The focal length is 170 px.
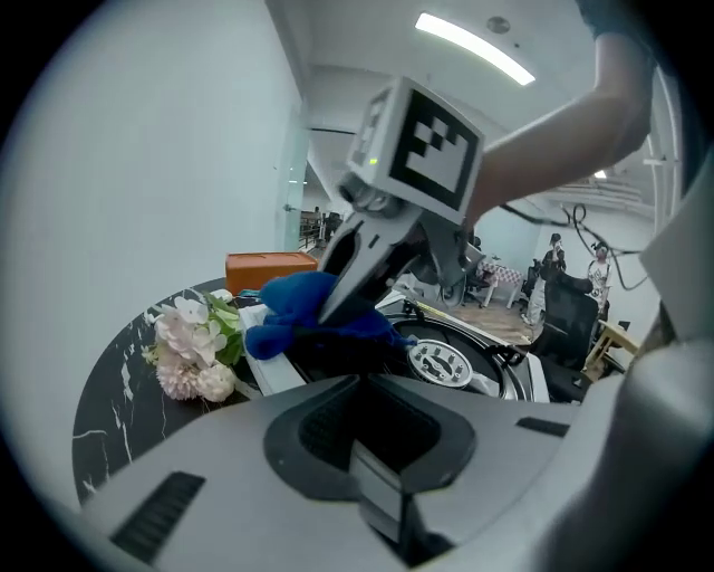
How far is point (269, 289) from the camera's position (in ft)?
0.477

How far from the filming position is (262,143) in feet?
3.478

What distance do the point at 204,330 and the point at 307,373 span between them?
0.407 feet

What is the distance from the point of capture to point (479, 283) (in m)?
2.527

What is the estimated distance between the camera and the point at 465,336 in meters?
0.190

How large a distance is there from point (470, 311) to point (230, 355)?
2859 millimetres

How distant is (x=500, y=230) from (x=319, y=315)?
11.771 feet

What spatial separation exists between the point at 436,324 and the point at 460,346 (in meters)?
0.042

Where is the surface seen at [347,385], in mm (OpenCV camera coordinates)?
(-7, 58, 92)

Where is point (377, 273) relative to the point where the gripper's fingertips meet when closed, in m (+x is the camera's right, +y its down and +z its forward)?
(0.005, -0.065, 0.010)

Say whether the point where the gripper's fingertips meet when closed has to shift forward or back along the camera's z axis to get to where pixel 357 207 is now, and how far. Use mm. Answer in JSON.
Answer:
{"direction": "forward", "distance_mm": 21}

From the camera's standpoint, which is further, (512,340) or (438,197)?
(512,340)

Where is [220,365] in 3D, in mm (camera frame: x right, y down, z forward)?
(-155, 86, 146)

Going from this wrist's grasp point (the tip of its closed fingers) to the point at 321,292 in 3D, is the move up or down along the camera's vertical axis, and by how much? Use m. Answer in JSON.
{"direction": "up", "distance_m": 0.050}

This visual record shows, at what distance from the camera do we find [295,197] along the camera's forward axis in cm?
205.3

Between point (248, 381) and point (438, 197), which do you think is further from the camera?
point (248, 381)

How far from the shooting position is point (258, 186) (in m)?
1.211

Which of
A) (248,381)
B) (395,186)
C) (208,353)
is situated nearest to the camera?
(395,186)

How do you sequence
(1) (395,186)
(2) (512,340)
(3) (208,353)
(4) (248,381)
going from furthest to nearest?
(2) (512,340) > (4) (248,381) > (3) (208,353) > (1) (395,186)

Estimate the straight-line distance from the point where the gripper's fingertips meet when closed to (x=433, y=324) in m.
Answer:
0.137

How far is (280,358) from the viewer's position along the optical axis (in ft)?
0.412

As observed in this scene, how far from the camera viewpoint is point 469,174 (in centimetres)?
8.0

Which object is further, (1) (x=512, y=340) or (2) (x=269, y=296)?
(1) (x=512, y=340)

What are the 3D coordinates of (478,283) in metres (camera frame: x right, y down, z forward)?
(2.000, -0.093, 2.528)

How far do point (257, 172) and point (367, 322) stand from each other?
1665 mm

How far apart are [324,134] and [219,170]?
7.063 feet

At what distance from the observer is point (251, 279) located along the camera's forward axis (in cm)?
37.5
